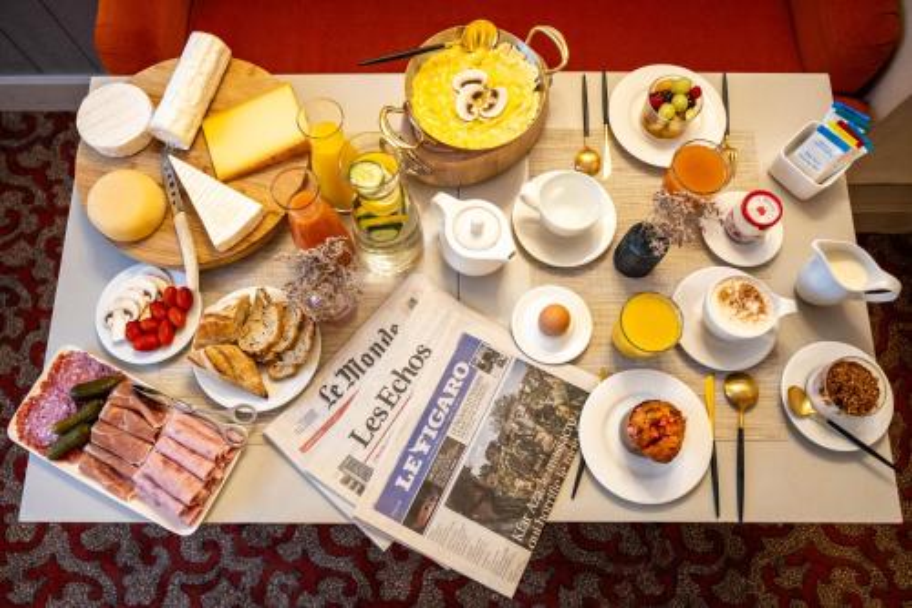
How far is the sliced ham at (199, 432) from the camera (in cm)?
115.9
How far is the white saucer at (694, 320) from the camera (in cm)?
122.0
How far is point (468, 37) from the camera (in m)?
1.27
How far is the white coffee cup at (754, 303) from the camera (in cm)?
118.1
